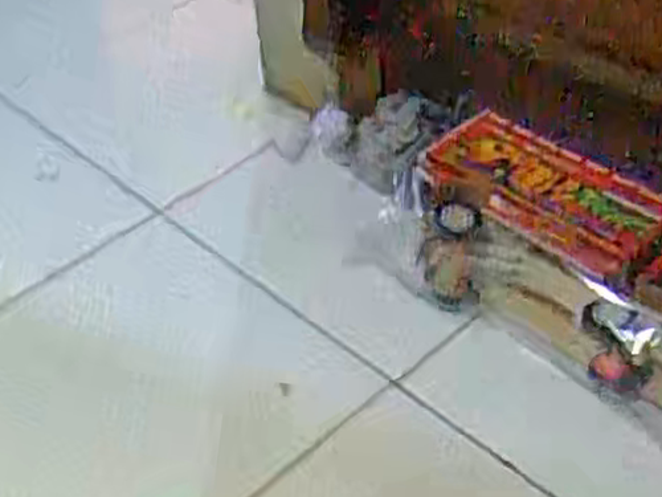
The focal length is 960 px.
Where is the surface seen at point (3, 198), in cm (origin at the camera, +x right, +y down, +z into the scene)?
(-44.9, -6.8, 136.0)

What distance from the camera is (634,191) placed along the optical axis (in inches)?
35.45

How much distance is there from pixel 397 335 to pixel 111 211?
496mm

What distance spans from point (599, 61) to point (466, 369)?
1.057ft

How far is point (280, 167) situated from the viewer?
3.744ft

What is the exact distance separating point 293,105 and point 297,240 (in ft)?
0.677

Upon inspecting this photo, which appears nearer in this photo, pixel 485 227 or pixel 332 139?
pixel 485 227

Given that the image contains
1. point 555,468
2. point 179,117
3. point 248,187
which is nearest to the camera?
point 555,468

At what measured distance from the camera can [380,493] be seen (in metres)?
0.865

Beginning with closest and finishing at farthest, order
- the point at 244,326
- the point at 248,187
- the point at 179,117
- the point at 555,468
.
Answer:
1. the point at 555,468
2. the point at 244,326
3. the point at 248,187
4. the point at 179,117

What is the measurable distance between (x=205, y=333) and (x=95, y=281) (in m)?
0.122

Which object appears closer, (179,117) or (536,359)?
(536,359)

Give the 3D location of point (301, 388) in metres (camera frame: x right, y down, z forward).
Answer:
(-0.029, 0.137, 0.935)

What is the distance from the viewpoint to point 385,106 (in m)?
1.178

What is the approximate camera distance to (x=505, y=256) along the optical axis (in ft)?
3.051

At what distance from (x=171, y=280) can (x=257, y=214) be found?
0.179 metres

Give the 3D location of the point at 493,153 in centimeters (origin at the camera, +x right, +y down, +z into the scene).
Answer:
(16.4, -9.7, 97.0)

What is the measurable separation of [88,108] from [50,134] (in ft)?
0.201

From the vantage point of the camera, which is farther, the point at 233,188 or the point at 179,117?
the point at 179,117

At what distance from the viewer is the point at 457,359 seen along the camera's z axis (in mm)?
939

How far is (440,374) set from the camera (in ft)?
3.049

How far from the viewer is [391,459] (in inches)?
34.88

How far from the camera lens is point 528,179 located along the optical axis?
962mm
